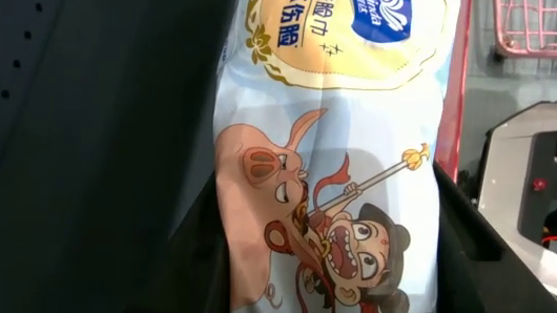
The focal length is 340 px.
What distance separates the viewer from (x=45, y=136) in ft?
0.874

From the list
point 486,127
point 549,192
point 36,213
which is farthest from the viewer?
point 486,127

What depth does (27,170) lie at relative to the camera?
261mm

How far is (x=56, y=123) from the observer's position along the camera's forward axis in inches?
10.60

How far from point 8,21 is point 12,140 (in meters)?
0.084

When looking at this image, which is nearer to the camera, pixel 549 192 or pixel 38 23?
pixel 38 23

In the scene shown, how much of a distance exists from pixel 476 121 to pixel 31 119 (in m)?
1.089

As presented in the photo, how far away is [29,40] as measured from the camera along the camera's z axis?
26.8cm

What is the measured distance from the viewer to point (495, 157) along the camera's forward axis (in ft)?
2.691

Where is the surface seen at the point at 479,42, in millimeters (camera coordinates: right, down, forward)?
(658, -372, 1089)

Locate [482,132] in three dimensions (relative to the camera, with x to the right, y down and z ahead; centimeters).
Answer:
(62.1, -7.1, 100.2)

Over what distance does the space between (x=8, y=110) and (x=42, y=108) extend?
0.066 feet

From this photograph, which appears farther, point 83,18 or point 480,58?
point 480,58

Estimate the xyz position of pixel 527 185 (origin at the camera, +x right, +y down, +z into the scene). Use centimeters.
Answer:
(58.5, 6.8, 76.4)

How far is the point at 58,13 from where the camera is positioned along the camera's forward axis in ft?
0.925

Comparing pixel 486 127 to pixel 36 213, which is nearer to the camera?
pixel 36 213

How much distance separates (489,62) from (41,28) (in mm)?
1177

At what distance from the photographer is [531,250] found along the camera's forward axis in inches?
28.65

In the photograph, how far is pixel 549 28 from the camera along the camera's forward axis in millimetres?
1016

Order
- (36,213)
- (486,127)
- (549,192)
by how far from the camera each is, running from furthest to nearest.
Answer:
1. (486,127)
2. (549,192)
3. (36,213)

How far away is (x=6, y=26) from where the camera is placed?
0.255m

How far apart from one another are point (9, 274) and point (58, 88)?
0.138 metres

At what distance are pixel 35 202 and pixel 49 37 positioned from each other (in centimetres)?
12.7
